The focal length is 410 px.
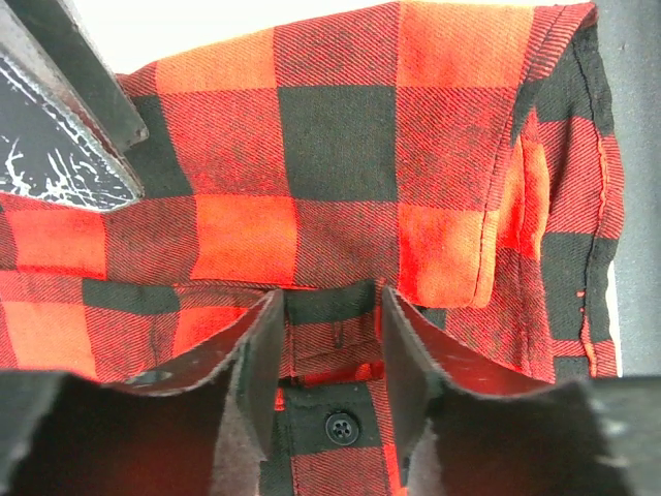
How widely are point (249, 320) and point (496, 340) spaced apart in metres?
0.09

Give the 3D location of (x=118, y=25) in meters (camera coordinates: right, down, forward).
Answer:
(-0.088, -0.090, 0.161)

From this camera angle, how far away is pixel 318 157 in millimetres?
141

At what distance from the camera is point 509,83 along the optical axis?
11.3 centimetres

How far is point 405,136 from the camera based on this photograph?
0.14 metres

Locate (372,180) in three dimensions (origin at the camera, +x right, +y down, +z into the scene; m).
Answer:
(0.013, -0.025, 0.144)

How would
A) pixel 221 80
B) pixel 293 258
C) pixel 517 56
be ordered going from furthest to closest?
1. pixel 293 258
2. pixel 221 80
3. pixel 517 56

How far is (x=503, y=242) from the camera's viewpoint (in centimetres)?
14.0

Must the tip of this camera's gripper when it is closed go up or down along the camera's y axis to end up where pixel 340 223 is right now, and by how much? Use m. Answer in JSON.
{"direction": "up", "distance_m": 0.028}

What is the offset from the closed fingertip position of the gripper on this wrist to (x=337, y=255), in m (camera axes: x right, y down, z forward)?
(0.002, -0.016, 0.004)

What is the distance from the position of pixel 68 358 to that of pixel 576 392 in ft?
0.61

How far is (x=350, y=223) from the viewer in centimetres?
15.0

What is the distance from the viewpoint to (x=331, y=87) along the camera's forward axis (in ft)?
0.43

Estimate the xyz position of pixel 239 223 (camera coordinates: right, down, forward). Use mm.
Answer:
(-38, -10, 158)

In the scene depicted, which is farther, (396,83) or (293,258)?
(293,258)

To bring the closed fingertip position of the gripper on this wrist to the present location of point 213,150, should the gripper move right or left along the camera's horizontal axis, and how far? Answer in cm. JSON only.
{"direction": "left", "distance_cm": 4.1}

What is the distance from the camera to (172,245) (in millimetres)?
159

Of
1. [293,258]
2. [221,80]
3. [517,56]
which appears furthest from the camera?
[293,258]

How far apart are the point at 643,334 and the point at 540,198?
0.07 m

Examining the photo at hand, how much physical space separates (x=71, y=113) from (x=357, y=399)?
125 mm

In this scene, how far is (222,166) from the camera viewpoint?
0.14 metres

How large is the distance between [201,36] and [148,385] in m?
0.14

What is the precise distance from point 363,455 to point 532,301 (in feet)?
0.28

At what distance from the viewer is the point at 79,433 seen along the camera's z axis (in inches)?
1.24

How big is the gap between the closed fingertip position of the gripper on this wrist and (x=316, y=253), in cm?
1.9

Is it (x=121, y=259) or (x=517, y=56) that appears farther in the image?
(x=121, y=259)

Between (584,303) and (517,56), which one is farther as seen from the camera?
(584,303)
